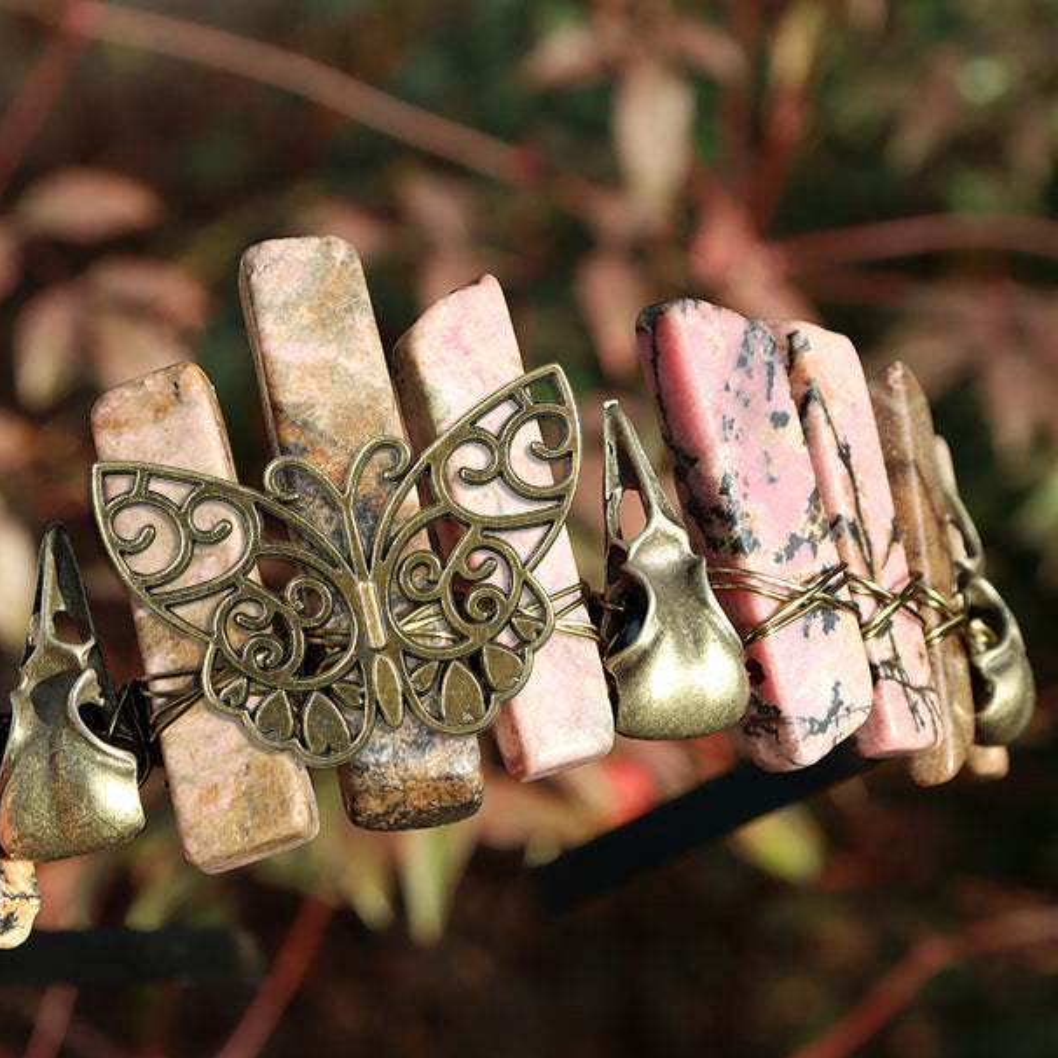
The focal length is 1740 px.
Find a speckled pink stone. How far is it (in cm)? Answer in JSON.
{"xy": [329, 435], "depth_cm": 16.1}
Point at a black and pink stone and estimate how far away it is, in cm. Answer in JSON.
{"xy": [756, 519], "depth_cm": 16.5}
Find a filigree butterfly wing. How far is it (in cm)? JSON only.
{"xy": [477, 550], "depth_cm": 16.2}
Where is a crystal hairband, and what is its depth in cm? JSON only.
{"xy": [512, 604], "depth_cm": 16.0}
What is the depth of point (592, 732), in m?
0.162
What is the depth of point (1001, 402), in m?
0.234
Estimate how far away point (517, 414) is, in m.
0.163
